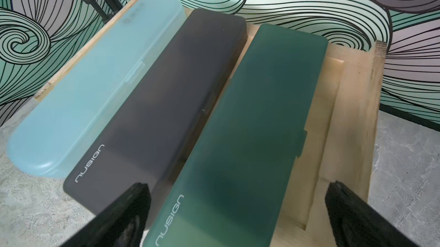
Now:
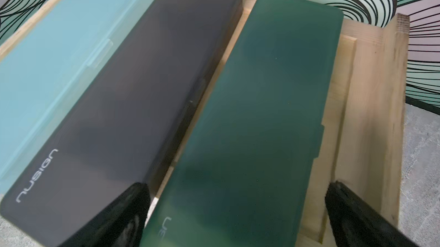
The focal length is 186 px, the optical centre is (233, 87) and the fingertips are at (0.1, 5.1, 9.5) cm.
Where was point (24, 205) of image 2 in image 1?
[80, 185]
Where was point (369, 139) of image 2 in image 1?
[348, 145]
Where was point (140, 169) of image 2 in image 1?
[162, 163]
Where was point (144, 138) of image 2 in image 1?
[165, 139]
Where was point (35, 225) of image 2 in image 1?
[88, 200]
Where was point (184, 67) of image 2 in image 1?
[198, 83]
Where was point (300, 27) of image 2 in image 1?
[293, 52]
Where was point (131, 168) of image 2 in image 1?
[155, 162]
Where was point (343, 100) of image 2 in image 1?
[329, 113]
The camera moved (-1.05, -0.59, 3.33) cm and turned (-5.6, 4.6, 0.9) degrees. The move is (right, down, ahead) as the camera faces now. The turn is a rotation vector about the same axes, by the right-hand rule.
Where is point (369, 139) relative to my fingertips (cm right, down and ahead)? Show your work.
Match in image 1: (348, 145)
Lens distortion: small
With the camera's turn undone = (348, 145) rotated by (5.6, -4.6, -0.9) degrees = (327, 122)
Parallax in x = 327 - 369 = -42 px
Pixels from centre = 327 - 233 = 94 px
Depth = (focal length * move right - pixels from centre * move ahead) / parallax = (186 * (-1.05) - 94 * 3.33) / (-42) = (-195.3 - 313.02) / (-42) = -508.32 / (-42) = 12.1 cm
Right of the camera: about 8.9 cm
Down from the camera: about 3.2 cm
From the fingertips = (right, down, depth) - fingertips = (8.9, 3.2, 12.1) - (0.1, 5.1, 9.5) = (8.8, -1.9, 2.6) cm
Would the fingertips close on that exact spot? no
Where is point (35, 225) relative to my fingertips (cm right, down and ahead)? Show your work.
Match in image 1: (88, 200)
Lens distortion: small
With the camera's turn undone = (88, 200) rotated by (5.6, -4.6, -0.9) degrees = (73, 185)
Parallax in y = 185 - 225 = -40 px
Pixels from centre = 185 - 87 = 98 px
Depth = (focal length * move down - pixels from centre * move ahead) / parallax = (186 * (-0.59) - 98 * 3.33) / (-40) = (-109.74 - 326.34) / (-40) = -436.08 / (-40) = 10.9 cm
Right of the camera: about -11.7 cm
Down from the camera: about 7.6 cm
From the fingertips = (right, down, depth) - fingertips = (-11.7, 7.6, 10.9) - (0.1, 5.1, 9.5) = (-11.8, 2.5, 1.4) cm
Would the fingertips close on that exact spot? no
